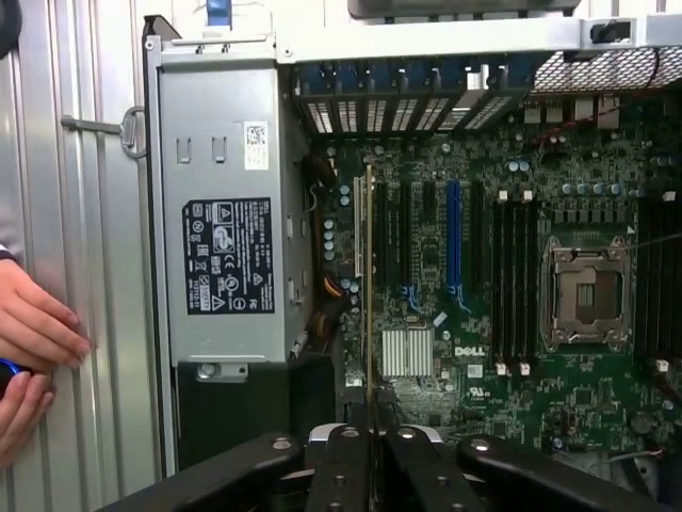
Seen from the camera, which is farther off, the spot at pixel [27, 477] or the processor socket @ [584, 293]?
The spot at pixel [27, 477].

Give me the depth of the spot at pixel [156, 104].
23 centimetres.

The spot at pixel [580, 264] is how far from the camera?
36 centimetres.

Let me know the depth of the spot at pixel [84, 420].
42 centimetres.

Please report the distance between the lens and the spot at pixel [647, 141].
36 centimetres.

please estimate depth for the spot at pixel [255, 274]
23 centimetres.

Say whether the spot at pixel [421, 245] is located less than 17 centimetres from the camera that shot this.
No.

